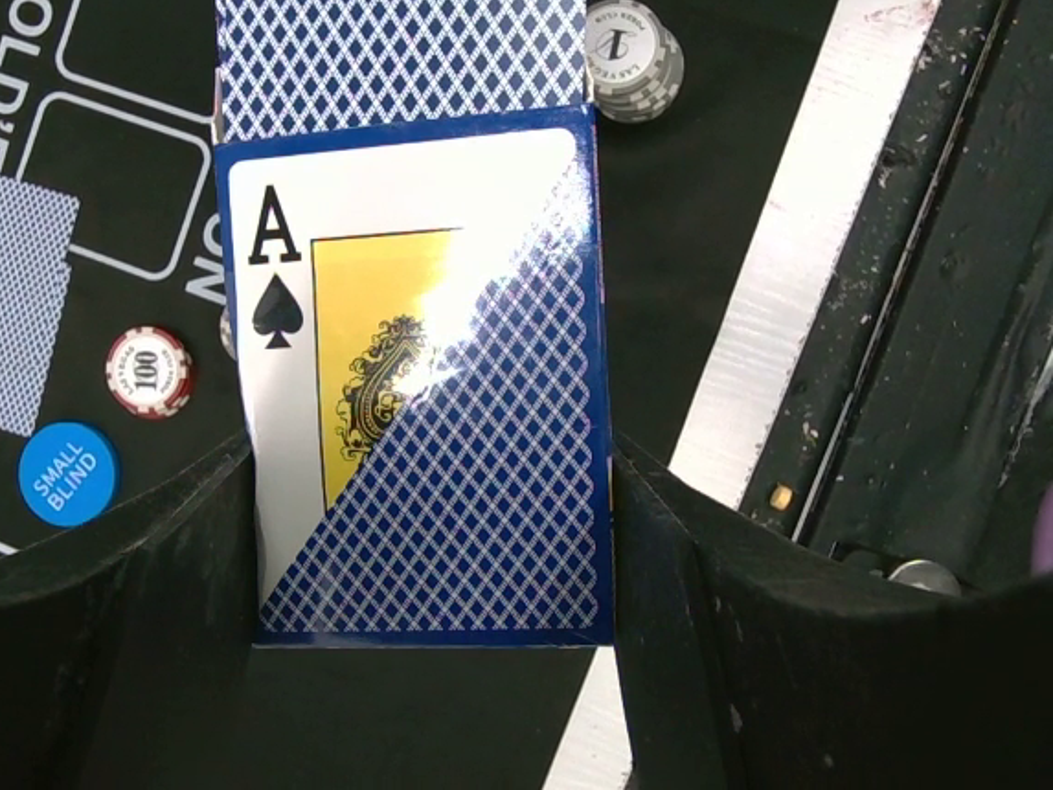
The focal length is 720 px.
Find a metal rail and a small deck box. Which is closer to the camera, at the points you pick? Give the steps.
Metal rail: pixel (798, 278), depth ~ 31.1 cm
Small deck box: pixel (430, 423), depth ~ 11.9 cm
Comparison: 11.9 < 31.1
Closer: small deck box
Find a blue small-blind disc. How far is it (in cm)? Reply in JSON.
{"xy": [65, 474], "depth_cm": 34.5}
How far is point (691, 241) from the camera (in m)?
0.316
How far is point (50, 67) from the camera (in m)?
0.351
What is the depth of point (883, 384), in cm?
30.9
